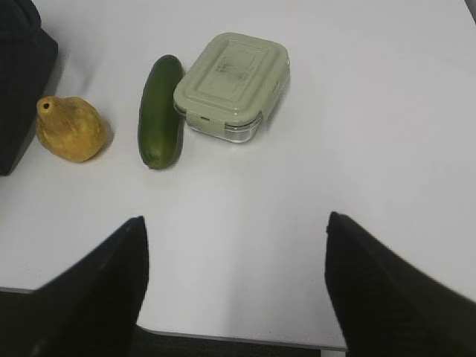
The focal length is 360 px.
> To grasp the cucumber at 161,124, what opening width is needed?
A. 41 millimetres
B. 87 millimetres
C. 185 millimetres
A.
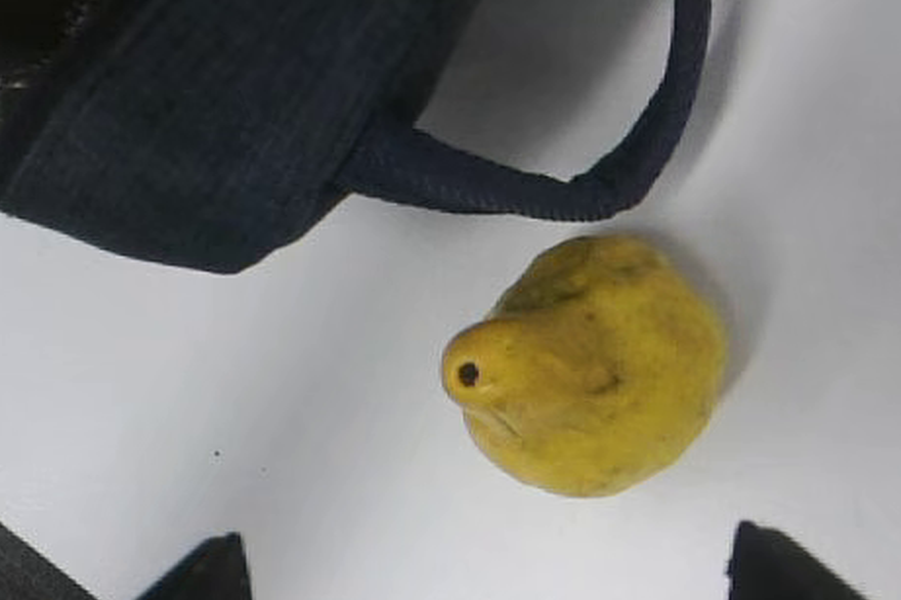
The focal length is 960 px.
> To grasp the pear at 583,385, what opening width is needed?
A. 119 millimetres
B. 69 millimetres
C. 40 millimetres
B.
